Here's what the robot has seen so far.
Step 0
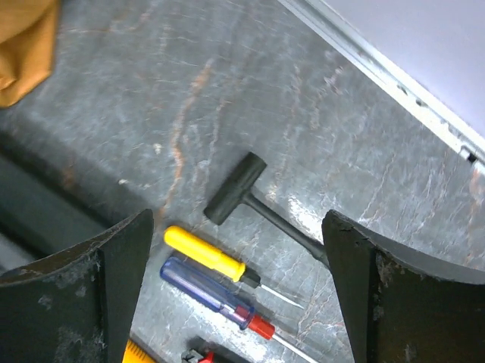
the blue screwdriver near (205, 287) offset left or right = Left: 31 millimetres
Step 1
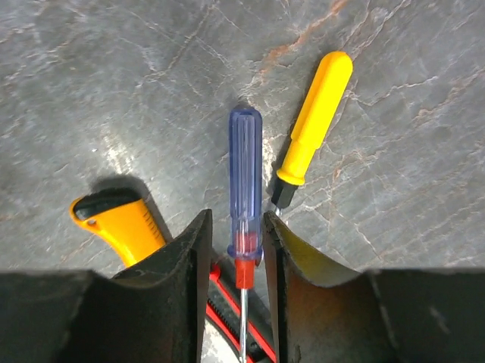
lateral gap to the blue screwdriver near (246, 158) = Right: 5 millimetres
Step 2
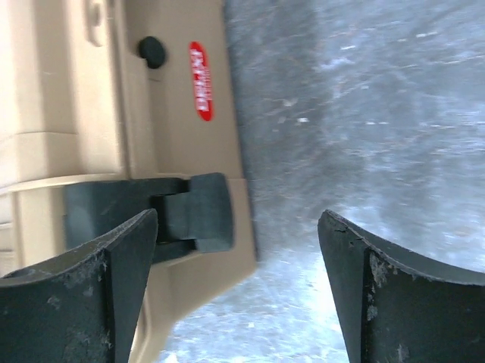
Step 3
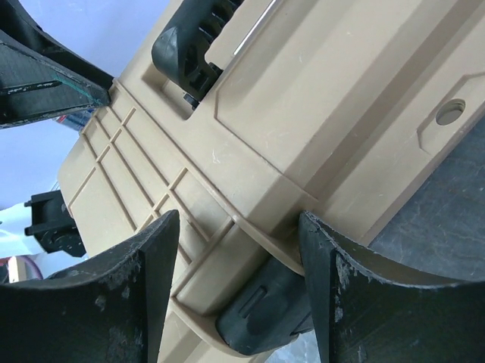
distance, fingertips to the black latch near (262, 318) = 49 millimetres
